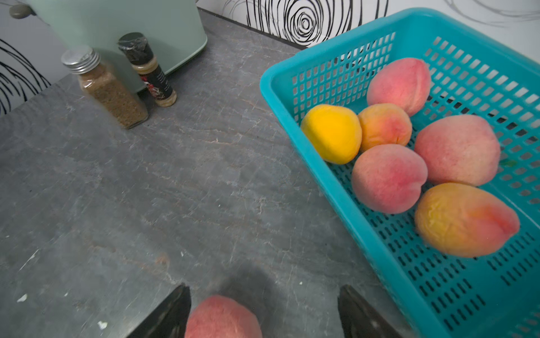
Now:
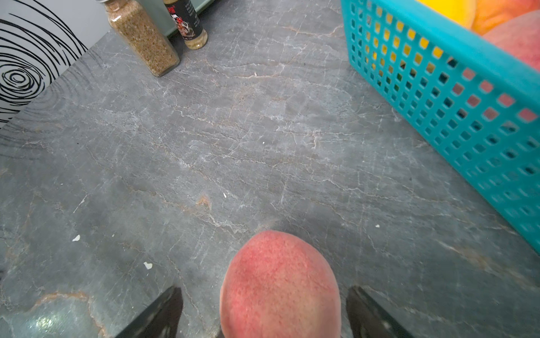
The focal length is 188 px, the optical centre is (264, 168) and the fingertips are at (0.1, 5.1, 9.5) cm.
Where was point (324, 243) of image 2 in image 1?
[261, 298]
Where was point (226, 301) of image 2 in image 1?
out of view
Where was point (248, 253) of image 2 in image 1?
[194, 322]
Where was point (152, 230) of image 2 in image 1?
[109, 288]
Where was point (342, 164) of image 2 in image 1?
[279, 229]
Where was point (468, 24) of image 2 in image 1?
[356, 143]
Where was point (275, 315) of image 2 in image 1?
out of view
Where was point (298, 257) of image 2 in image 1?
[231, 323]
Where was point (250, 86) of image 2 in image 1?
[211, 151]
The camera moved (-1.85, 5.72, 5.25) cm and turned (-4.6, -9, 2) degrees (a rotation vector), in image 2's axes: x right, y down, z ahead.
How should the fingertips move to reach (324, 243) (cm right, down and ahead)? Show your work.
In image 1: (261, 298)
Lens distortion: small, but non-square pixels can throw off triangulation
Estimated depth ≈ 16.9 cm
Right of the camera ≈ 5.5 cm
Down from the camera ≈ 6.3 cm
Offset = (right, down, depth) - fingertips = (5.5, 6.3, 16.9) - (0.1, 5.1, 9.5) = (5.4, 1.2, 7.4) cm
If I closed now, would that point be between the fingertips? no
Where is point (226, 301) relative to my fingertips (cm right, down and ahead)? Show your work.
In image 1: out of view, so can't triangulate
Estimated depth ≈ 11.4 cm
Right of the camera ≈ -2.3 cm
Down from the camera ≈ 7.5 cm
Offset = (right, down, depth) - fingertips = (-2.3, 7.5, 11.4) - (0.1, 5.1, 9.5) = (-2.4, 2.4, 1.9) cm
If I closed now, would that point be between the fingertips? no
